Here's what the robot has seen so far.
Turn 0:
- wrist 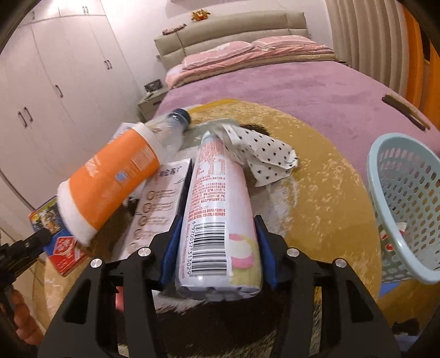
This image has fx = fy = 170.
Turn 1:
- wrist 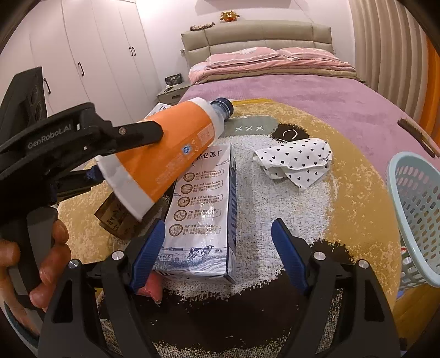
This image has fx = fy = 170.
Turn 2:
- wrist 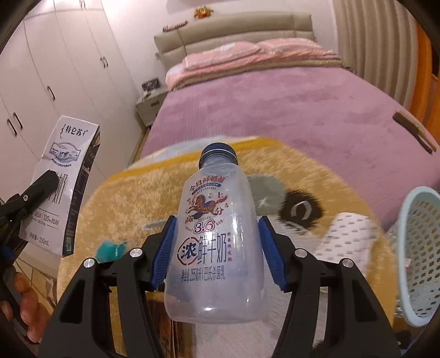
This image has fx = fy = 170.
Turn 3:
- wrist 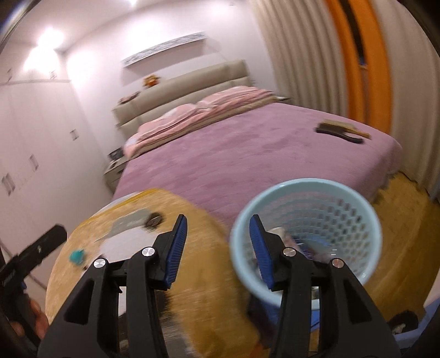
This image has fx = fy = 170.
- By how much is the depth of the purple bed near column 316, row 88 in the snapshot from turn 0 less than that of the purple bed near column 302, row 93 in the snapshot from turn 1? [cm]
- 12.9 centimetres
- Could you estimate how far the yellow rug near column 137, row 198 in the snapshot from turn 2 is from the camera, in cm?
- Approximately 25.8 centimetres
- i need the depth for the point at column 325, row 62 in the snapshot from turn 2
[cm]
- Approximately 106.0 centimetres
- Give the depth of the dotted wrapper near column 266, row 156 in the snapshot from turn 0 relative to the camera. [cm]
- Approximately 15.1 centimetres
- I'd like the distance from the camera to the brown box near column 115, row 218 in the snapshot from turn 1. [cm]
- Approximately 14.0 centimetres
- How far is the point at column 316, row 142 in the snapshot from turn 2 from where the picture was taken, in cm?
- Approximately 50.3 centimetres
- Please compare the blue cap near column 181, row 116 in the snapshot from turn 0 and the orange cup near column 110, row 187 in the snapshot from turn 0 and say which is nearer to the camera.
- The orange cup
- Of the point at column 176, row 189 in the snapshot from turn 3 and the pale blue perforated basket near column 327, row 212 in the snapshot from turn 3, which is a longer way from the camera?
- The point at column 176, row 189 in the snapshot from turn 3
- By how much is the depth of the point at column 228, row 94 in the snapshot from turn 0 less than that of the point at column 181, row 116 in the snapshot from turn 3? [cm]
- 71.6 centimetres
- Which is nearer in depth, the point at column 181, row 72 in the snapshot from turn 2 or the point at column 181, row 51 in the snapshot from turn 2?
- The point at column 181, row 72 in the snapshot from turn 2
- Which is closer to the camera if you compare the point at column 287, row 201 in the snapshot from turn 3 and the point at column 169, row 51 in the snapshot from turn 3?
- The point at column 287, row 201 in the snapshot from turn 3
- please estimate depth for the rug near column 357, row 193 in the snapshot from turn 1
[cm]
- Approximately 13.5 centimetres
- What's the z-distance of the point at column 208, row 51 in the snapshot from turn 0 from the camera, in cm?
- Approximately 128.4 centimetres
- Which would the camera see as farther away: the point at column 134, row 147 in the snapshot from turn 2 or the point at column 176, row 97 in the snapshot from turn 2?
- The point at column 134, row 147 in the snapshot from turn 2
